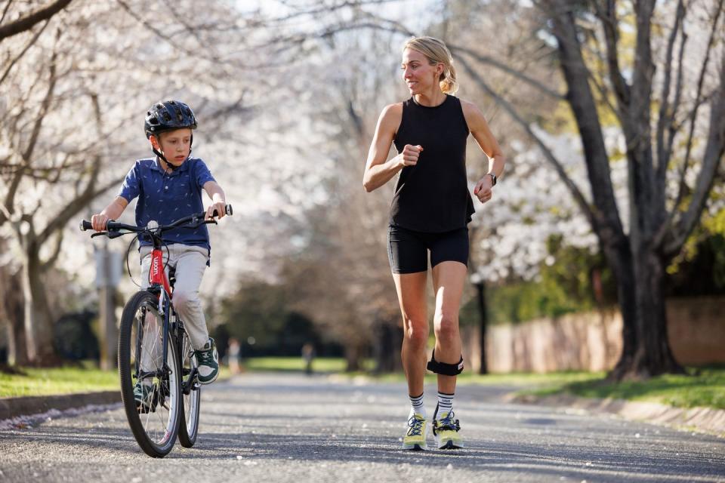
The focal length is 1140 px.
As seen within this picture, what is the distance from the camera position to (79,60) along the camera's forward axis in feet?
48.4

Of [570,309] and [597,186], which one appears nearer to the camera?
[597,186]

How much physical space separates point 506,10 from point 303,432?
57.4ft

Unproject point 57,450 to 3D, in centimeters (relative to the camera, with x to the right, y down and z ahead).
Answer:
(-175, 120, 655)

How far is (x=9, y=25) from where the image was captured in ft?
31.6

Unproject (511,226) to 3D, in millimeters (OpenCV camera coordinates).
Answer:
(3844, -380, 29469)

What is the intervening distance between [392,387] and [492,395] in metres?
2.87

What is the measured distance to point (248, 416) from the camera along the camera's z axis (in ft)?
36.0

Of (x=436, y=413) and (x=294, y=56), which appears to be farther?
(x=294, y=56)

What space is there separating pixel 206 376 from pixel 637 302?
10939 millimetres

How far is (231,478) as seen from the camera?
5191 mm

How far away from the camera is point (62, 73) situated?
14.3 metres

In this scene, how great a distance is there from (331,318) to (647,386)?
121ft

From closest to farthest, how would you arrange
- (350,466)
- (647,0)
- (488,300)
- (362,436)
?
(350,466) < (362,436) < (647,0) < (488,300)

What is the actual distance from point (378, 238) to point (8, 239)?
11097 mm

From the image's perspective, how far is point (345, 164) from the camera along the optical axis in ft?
120

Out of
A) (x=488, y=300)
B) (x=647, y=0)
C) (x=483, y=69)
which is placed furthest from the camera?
(x=488, y=300)

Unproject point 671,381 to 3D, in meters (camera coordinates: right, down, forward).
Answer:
(4.01, 1.82, 14.85)

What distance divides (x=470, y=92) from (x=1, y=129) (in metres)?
17.6

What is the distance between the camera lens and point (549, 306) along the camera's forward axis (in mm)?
32125

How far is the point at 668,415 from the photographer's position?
11.9m

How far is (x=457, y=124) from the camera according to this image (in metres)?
6.73

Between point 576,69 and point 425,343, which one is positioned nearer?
point 425,343
